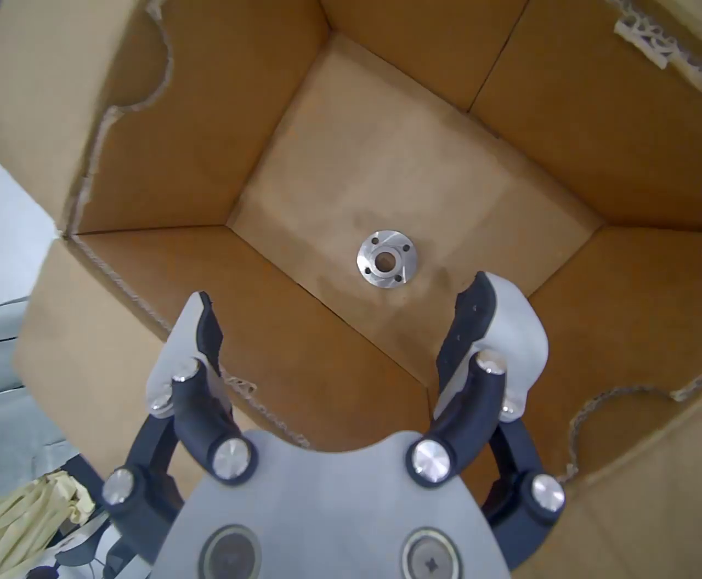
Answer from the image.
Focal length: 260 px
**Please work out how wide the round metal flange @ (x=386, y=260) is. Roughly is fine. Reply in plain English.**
That'd be about 57 mm.

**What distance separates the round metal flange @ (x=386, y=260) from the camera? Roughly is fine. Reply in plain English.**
Somewhere near 253 mm.

